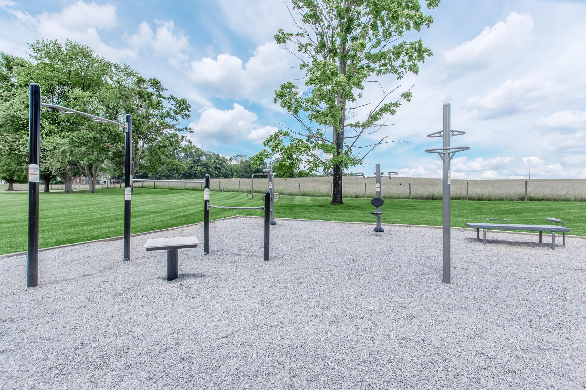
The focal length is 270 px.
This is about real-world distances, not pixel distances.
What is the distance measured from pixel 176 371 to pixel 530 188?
20.9 meters

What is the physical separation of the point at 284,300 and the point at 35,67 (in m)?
33.1

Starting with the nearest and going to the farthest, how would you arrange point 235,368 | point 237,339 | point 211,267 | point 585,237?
point 235,368, point 237,339, point 211,267, point 585,237

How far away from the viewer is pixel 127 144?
4453 millimetres

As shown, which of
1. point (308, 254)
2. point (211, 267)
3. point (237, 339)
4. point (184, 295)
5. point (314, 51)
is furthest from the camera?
point (314, 51)

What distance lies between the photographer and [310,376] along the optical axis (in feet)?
5.80

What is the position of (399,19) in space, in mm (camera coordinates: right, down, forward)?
(4950, -8163, 12367)

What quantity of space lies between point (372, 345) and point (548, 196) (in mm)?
18517

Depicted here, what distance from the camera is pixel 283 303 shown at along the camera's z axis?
282 centimetres

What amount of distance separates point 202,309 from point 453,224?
26.9ft

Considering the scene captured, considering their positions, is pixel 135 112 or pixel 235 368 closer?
pixel 235 368

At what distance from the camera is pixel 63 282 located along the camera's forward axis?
11.4 ft

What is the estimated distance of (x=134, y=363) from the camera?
1906 mm

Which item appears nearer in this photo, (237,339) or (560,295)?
(237,339)

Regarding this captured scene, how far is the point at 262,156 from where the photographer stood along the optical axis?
1320 cm

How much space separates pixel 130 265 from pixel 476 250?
6238mm

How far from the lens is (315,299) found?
116 inches

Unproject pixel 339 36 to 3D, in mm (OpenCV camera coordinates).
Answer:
(2358, -8111, 13672)

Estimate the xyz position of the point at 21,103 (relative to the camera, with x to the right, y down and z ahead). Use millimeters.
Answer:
(-22167, -7462, 21781)

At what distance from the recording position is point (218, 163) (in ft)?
218

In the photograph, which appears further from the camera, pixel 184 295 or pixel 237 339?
pixel 184 295

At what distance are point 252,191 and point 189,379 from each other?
621 centimetres

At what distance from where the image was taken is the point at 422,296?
3043 mm
